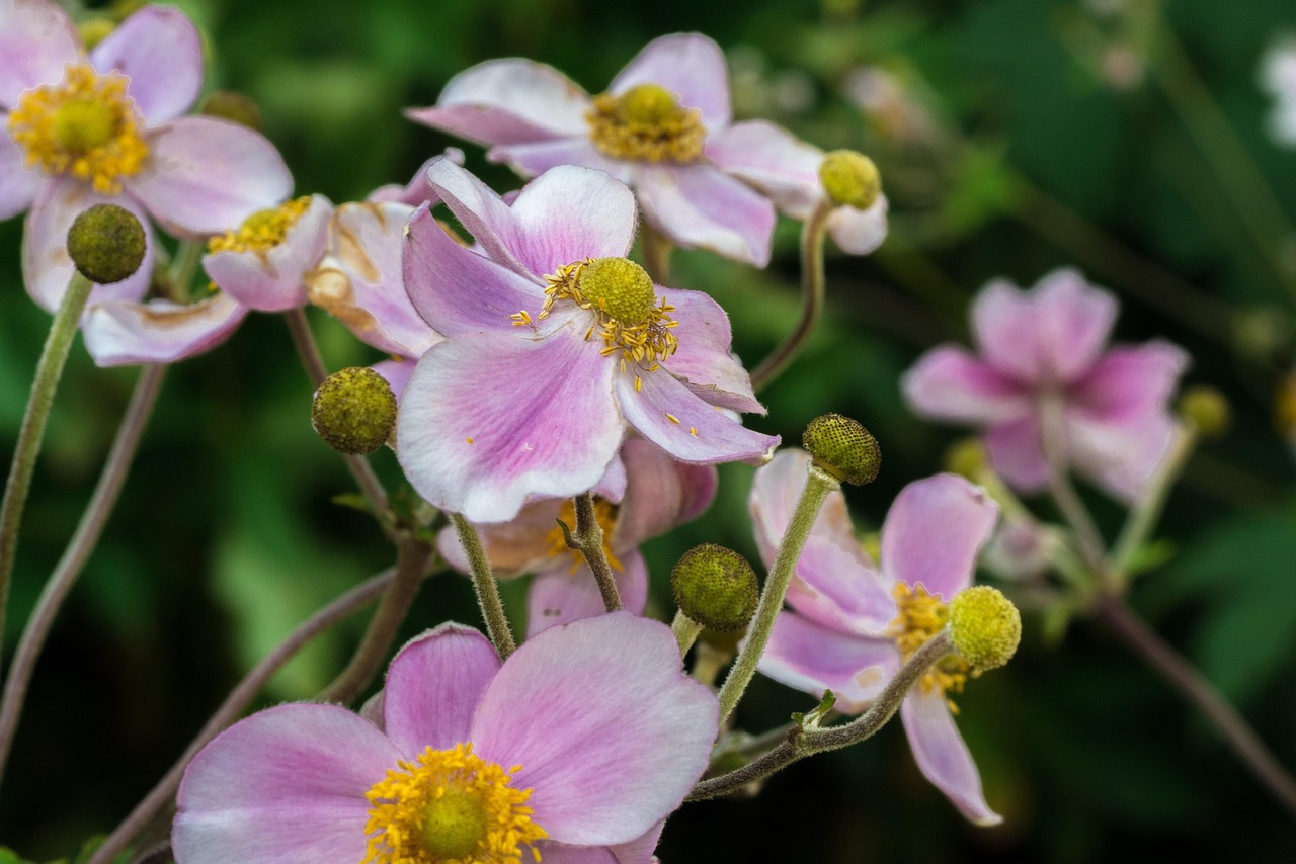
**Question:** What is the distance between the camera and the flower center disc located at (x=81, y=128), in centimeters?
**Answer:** 35.4 centimeters

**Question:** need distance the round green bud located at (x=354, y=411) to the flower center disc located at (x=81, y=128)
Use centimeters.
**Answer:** 11.9 centimeters

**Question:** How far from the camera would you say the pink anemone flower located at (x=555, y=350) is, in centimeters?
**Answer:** 29.1 centimeters

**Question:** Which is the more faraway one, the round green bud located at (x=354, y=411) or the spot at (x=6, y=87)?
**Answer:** the spot at (x=6, y=87)

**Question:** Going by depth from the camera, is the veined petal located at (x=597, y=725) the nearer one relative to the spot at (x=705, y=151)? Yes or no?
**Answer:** yes

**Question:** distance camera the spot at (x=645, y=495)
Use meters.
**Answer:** 0.297 meters

